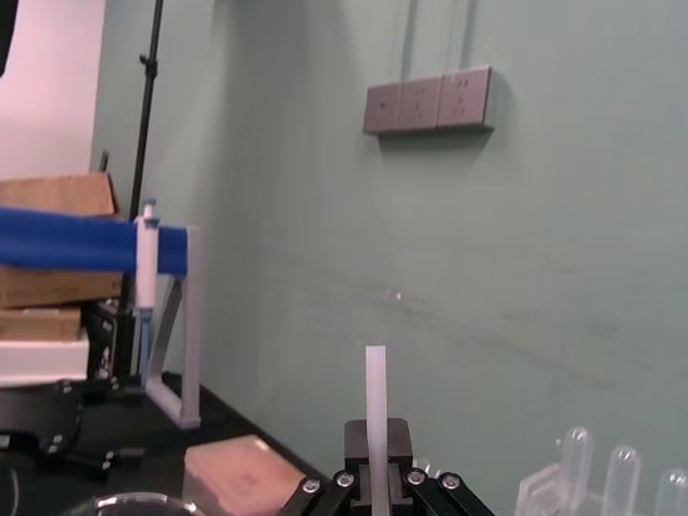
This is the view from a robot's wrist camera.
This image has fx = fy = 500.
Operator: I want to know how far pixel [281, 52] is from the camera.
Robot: 1.21 metres
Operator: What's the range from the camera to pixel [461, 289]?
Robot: 0.79 metres
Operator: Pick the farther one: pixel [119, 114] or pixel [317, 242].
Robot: Pixel [119, 114]
